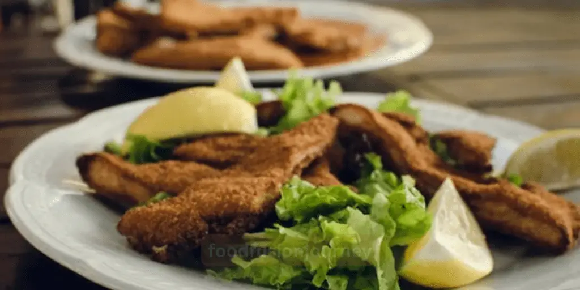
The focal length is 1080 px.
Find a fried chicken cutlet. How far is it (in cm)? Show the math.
Pixel: (226, 194)
Endpoints: (135, 248), (336, 126)
Size in the image = √((336 - 135)² + (248 - 126)²) = 235 px
True size ≈ 10.3 cm
Distance = focal length · true size / size in the image = 1080 · 10.3 / 235 = 47.3 cm
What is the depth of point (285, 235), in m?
0.46
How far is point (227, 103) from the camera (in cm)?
55.8
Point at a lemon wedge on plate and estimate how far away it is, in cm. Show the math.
Pixel: (195, 115)
Endpoints: (128, 127), (255, 109)
Size in the image = √((255 - 128)² + (127 - 109)²) = 128 px
True size ≈ 6.7 cm
Distance = focal length · true size / size in the image = 1080 · 6.7 / 128 = 56.5 cm
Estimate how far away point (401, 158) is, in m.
0.53
